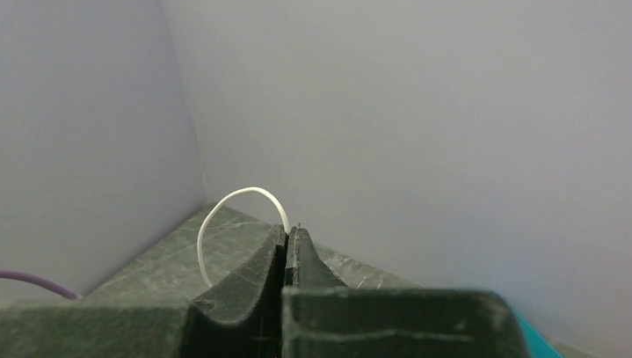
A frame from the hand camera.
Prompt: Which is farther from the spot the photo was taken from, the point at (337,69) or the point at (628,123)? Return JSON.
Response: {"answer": "point at (337,69)"}

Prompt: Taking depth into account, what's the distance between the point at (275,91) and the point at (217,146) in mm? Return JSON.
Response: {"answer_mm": 274}

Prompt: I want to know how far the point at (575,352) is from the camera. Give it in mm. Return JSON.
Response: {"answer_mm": 683}

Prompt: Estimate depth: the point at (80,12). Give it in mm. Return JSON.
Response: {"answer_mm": 690}

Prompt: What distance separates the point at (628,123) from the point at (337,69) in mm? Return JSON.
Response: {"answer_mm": 429}

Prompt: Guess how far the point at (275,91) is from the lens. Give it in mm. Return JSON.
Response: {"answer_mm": 791}

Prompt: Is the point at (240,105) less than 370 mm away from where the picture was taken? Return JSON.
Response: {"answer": false}

